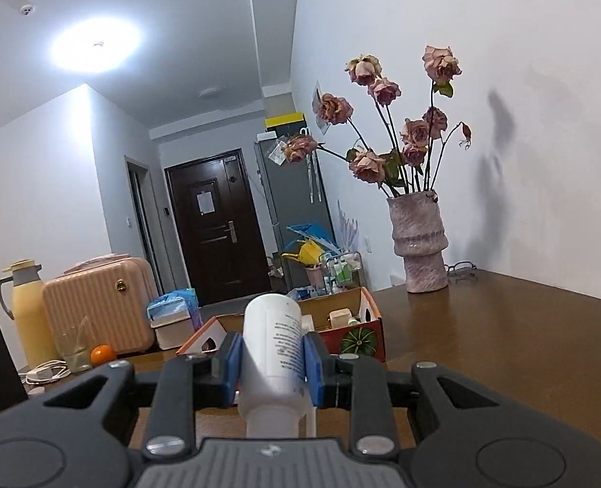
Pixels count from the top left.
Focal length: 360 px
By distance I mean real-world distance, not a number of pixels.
Q: Please compute the straight-line distance between pixel column 366, row 109 and pixel column 146, row 135. A rough figure will do.
A: 3.9 m
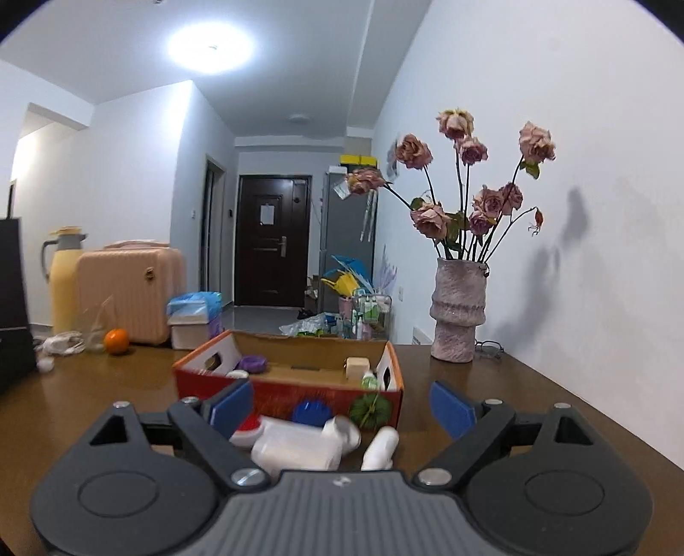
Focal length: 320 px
Q: Please compute the straight-line distance between pixel column 256, row 338 and pixel column 296, row 173. A rough figure will do.
A: 4.5 m
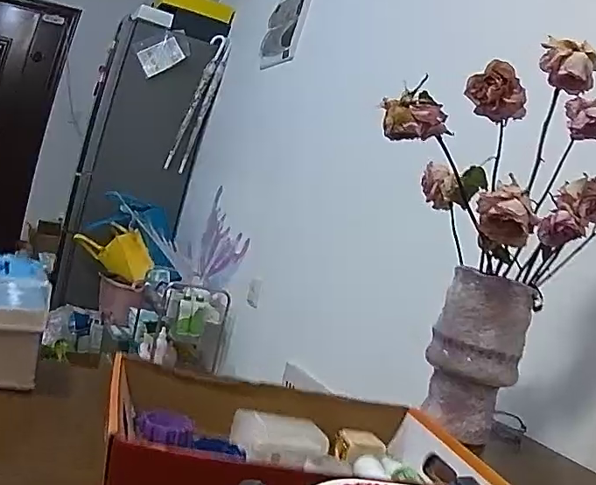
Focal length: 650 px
Q: Please compute the straight-line distance between pixel column 264, row 250 and pixel column 582, row 17. A rough figure will do.
A: 1.3 m
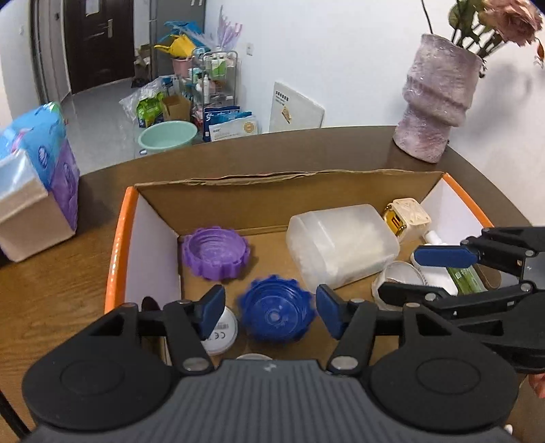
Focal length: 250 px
Q: Please compute the straight-line distance between pixel column 173, row 238 and pixel column 359, row 23. A rough figure will do.
A: 0.9 m
